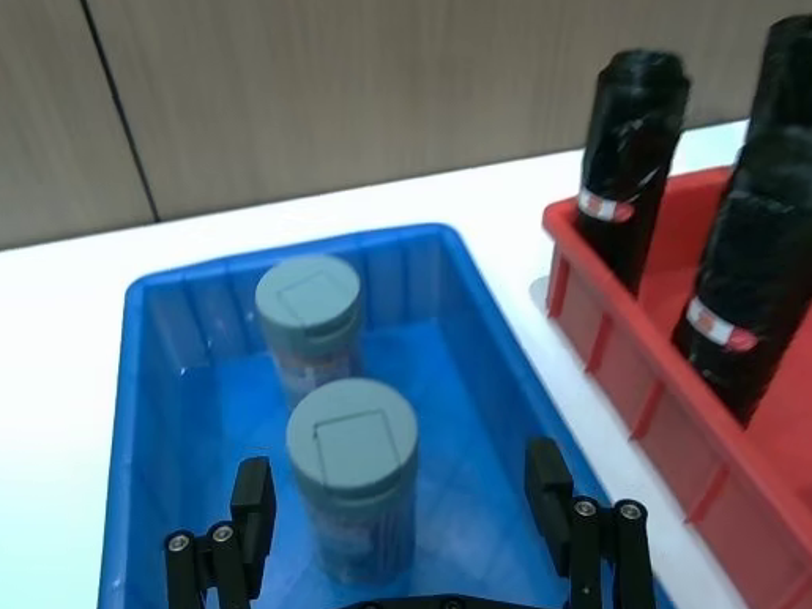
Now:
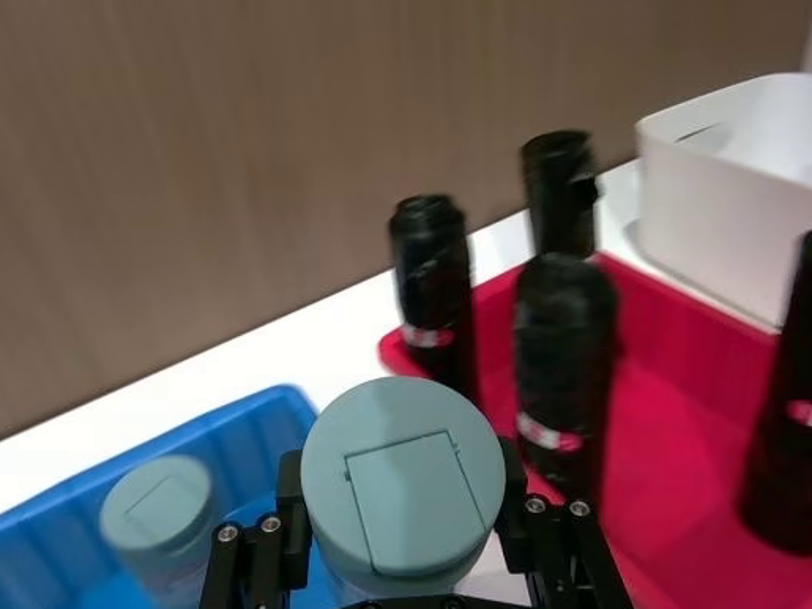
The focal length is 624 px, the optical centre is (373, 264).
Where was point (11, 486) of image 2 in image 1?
[171, 262]
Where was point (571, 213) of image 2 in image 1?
[810, 114]
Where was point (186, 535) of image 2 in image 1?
[330, 326]
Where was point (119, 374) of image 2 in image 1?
[278, 189]
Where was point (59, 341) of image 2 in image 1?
[233, 142]
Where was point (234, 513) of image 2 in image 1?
[365, 336]
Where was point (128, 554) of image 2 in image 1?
[273, 331]
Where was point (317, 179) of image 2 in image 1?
[514, 34]
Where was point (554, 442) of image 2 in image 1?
[725, 337]
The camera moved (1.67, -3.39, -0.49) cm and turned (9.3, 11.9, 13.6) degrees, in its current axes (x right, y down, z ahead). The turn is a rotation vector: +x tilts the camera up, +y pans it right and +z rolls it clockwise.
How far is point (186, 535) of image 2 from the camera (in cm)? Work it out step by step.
Same point in image 1: (330, 326)
Lens distortion: small
Corrected for the turn = (330, 326) rotated by (-9.3, -11.9, -13.6) degrees = (223, 459)
Parallax in y = 459 - 535 = -76 px
Pixels from centre = 459 - 264 = 195 px
Depth = (focal length * move down - pixels from centre * move ahead) / parallax = (624 * (-3.39) - 195 * (-0.49)) / (-76) = (-2115.36 - (-95.55)) / (-76) = -2019.81 / (-76) = 26.6 cm
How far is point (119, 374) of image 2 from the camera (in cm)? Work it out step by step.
Same point in image 1: (278, 189)
Lens distortion: small
Corrected for the turn = (278, 189) rotated by (-9.3, -11.9, -13.6) degrees = (137, 330)
Parallax in y = 330 - 374 = -44 px
Pixels from centre = 330 - 264 = 66 px
Depth = (focal length * move down - pixels from centre * move ahead) / parallax = (624 * (-3.39) - 66 * (-0.49)) / (-44) = (-2115.36 - (-32.34)) / (-44) = -2083.02 / (-44) = 47.3 cm
